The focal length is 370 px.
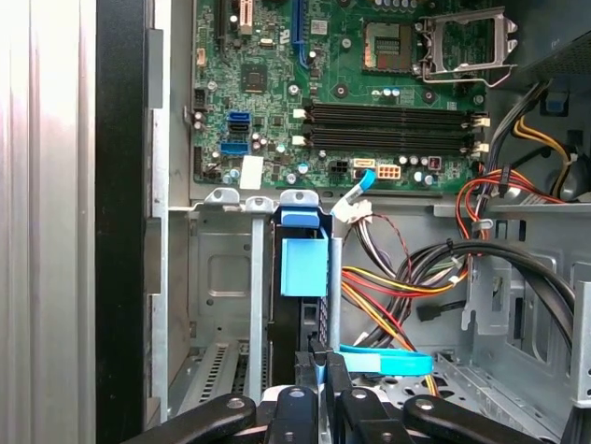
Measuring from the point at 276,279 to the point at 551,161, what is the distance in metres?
0.301

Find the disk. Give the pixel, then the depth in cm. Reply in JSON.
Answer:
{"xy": [303, 268], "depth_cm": 16.8}

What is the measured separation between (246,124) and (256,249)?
0.513 ft

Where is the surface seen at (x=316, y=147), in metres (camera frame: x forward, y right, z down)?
(0.302, 0.018, -0.061)

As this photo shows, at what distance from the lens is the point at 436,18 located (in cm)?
30.5

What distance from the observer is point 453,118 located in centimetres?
30.9

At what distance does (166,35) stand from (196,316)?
23.2 centimetres

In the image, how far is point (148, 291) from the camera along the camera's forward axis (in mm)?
152

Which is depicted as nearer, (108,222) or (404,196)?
(108,222)

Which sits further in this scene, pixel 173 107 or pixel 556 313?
pixel 173 107

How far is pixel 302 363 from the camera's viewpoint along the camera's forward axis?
153 mm

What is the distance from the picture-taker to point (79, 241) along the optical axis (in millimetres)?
315

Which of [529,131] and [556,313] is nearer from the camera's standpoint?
[556,313]

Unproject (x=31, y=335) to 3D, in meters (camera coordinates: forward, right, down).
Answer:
(0.315, -0.229, 0.098)

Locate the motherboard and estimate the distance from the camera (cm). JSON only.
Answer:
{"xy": [371, 81], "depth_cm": 30.8}

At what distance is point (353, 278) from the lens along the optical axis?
0.868 ft

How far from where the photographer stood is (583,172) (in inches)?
12.83

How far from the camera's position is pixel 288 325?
172 millimetres

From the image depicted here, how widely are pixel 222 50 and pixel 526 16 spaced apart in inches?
9.15
